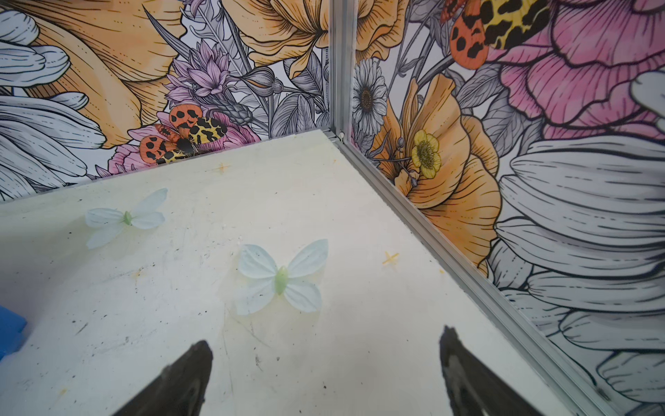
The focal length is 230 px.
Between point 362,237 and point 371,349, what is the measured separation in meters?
0.116

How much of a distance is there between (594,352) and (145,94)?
635mm

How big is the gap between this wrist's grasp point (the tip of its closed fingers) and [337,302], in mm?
135

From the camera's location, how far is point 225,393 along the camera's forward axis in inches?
7.05

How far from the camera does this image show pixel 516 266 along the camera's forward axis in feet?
0.850

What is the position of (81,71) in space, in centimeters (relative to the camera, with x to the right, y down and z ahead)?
(-34.7, -19.3, 32.9)

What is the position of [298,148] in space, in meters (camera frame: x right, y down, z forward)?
(-0.052, -0.112, 0.417)

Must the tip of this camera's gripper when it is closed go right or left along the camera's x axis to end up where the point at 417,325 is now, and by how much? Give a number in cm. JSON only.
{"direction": "right", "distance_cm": 8.3}

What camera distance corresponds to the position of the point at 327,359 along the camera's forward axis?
0.193m

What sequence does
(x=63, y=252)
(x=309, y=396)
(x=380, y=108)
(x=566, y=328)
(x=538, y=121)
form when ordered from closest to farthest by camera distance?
(x=309, y=396), (x=538, y=121), (x=566, y=328), (x=63, y=252), (x=380, y=108)

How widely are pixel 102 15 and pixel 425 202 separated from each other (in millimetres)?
507

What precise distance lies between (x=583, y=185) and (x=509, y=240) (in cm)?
8.6

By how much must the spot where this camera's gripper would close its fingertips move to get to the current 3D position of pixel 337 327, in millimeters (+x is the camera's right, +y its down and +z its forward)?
(10, 43, 116)

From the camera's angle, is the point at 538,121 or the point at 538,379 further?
the point at 538,121

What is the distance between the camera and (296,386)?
181 mm

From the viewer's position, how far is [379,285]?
23.7 cm

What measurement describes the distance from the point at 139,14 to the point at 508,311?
571 mm

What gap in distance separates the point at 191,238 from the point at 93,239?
12.5 cm

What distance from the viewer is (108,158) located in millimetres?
403

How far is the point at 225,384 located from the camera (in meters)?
0.183

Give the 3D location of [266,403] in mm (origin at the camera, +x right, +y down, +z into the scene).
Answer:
(-45, 131, 175)

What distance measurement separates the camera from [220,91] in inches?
16.07

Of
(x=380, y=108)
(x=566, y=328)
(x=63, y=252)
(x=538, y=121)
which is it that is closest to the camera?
(x=538, y=121)

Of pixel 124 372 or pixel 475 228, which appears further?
pixel 475 228

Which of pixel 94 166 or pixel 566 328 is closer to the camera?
pixel 566 328

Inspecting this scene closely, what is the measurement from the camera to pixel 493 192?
0.259 m

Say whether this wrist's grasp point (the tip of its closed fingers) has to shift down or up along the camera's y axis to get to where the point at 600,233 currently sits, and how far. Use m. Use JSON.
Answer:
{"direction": "up", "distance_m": 0.038}
